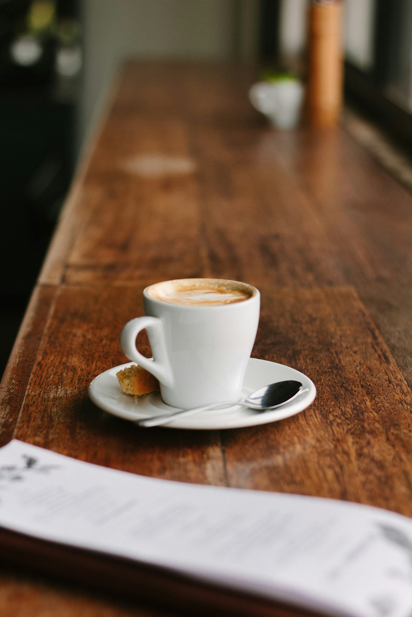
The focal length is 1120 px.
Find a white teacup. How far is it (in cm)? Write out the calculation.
Pixel: (196, 339)
Endpoints: (165, 402), (224, 279)
Span in pixels = √((224 - 165)² + (402 - 279)²) = 136 px
Physical span ≈ 8.8 cm
Depth = focal length × physical span / span in pixels = 1120 × 8.8 / 136 = 72.5 cm
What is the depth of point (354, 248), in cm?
117.4
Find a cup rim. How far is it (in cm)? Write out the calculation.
Pixel: (206, 306)
Endpoints: (143, 295), (259, 292)
Span in pixels = √((259 - 143)² + (295 - 292)²) = 116 px
Physical span ≈ 7.7 cm
Depth = focal length × physical span / span in pixels = 1120 × 7.7 / 116 = 74.3 cm
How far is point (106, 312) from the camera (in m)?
0.959
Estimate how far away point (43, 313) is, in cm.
95.8
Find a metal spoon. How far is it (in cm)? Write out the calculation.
Pixel: (252, 402)
Endpoints: (138, 424), (304, 390)
Span in pixels = √((304 - 138)² + (424 - 390)²) = 169 px
Physical span ≈ 11.1 cm
Depth = focal length × physical span / span in pixels = 1120 × 11.1 / 169 = 73.6 cm
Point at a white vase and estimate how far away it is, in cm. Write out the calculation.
Pixel: (279, 102)
Endpoints: (252, 86), (300, 114)
Span in pixels = √((300 - 252)² + (114 - 86)²) = 56 px
Physical span ≈ 9.8 cm
Depth = focal length × physical span / span in pixels = 1120 × 9.8 / 56 = 196.0 cm
